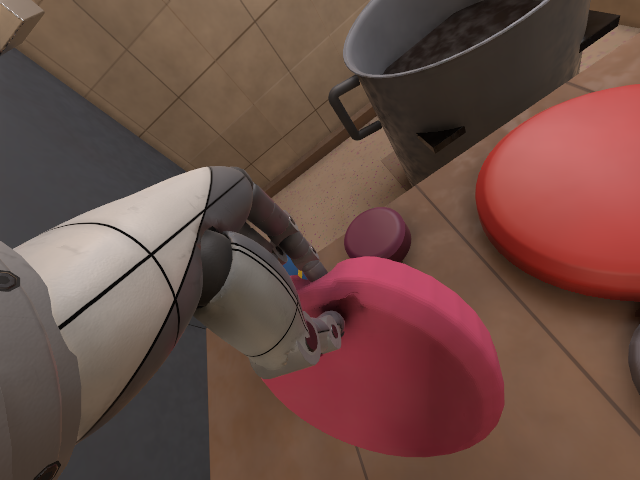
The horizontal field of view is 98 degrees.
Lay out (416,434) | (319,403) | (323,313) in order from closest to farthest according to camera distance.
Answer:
(323,313), (416,434), (319,403)

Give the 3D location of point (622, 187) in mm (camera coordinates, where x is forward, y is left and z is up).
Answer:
(276, -300, 52)

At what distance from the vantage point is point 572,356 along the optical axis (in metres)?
0.272

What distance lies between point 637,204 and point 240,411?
557 millimetres

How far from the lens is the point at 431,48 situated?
1.109 metres

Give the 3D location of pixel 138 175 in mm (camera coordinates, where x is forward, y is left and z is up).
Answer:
(1404, 915, 325)

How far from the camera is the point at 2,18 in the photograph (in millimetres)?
267

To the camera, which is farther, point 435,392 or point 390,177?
point 390,177

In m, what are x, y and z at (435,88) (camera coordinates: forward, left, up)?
(0.769, -0.319, 0.418)

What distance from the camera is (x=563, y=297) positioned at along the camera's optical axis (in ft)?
0.972

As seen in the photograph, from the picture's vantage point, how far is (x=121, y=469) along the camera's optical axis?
2.293ft

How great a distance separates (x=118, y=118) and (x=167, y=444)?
1.572m

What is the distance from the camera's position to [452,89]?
75.9cm

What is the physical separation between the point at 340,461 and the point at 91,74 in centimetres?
185.5

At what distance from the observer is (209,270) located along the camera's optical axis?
0.080 m

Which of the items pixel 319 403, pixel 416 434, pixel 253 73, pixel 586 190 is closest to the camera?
pixel 416 434

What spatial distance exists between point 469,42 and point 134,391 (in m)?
1.339

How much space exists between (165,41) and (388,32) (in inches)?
41.32

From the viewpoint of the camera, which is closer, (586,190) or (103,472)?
(586,190)

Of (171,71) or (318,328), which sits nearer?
(318,328)

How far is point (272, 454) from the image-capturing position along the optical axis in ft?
1.266

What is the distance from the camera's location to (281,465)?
373mm

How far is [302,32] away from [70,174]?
4.199 ft
